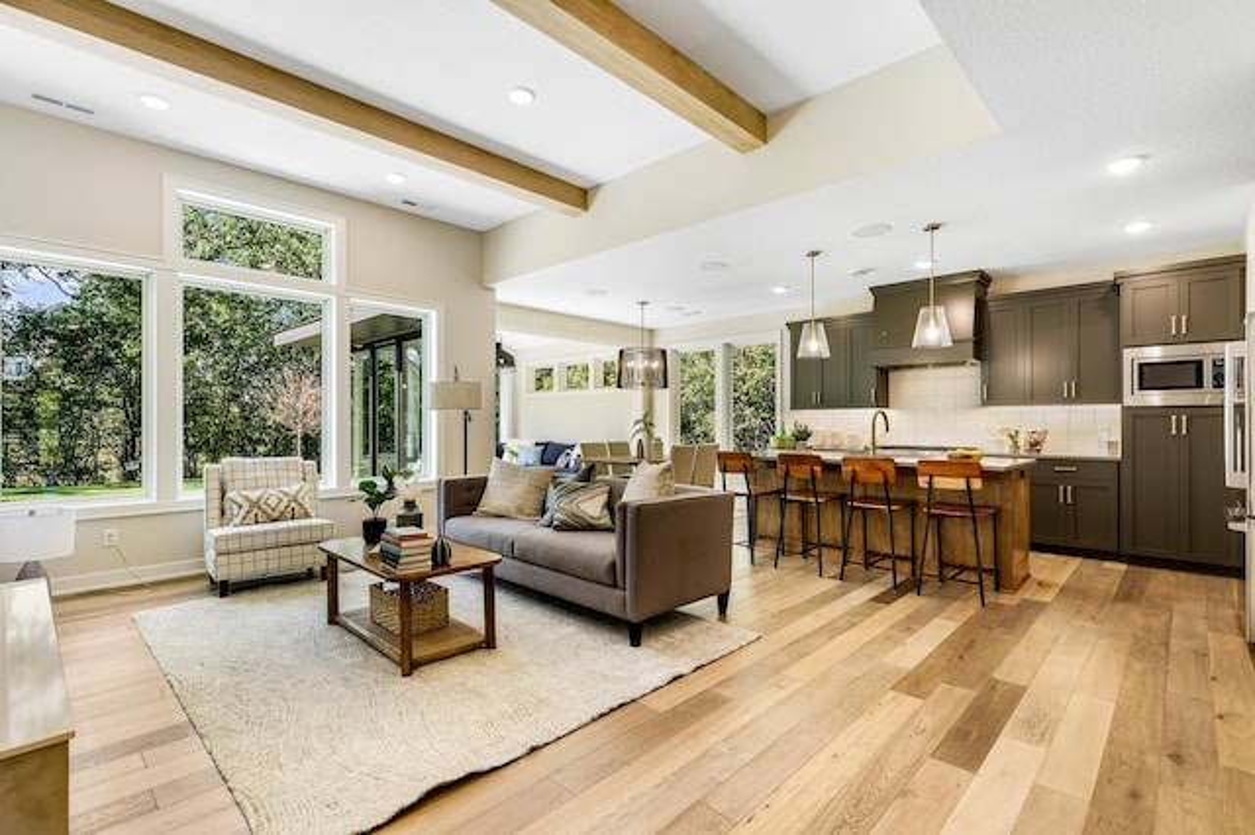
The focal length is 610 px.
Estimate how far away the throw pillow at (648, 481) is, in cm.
366.1
